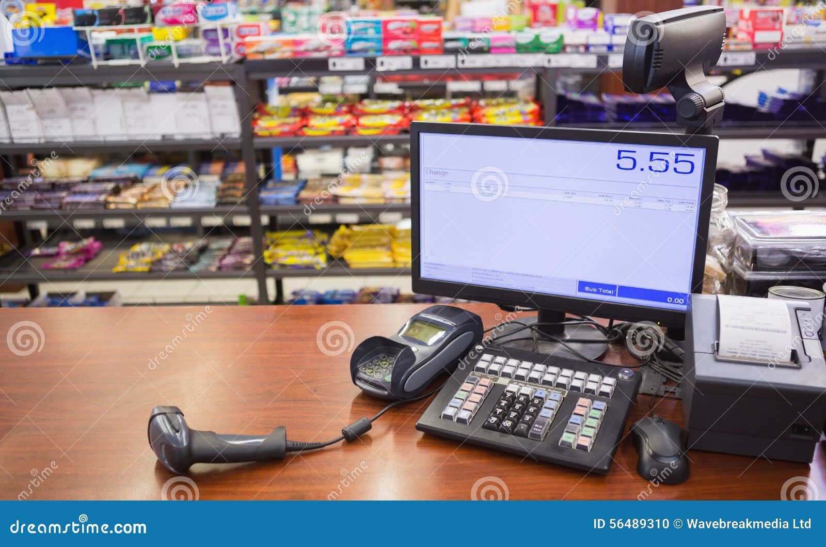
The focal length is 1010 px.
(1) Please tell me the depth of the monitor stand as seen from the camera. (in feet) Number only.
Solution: 4.9
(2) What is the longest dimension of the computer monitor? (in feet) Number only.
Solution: 1.3
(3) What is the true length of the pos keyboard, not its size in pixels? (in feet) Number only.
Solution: 0.8
